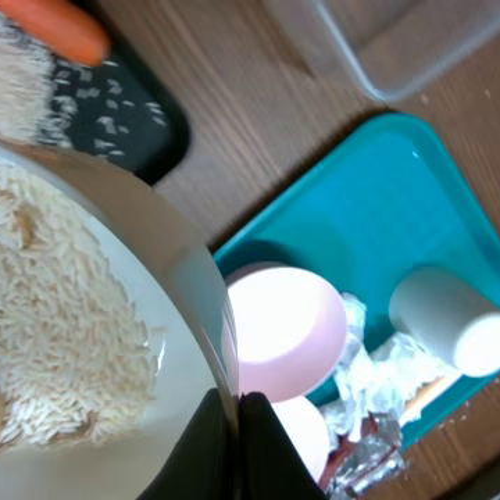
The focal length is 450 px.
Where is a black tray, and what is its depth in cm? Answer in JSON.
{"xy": [153, 139], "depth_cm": 32.5}
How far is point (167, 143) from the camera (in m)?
0.33
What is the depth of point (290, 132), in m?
0.35
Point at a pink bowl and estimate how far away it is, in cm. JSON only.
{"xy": [288, 311], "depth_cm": 38.7}
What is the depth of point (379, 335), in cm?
42.7
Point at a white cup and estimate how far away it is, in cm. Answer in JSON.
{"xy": [439, 311], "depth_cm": 36.9}
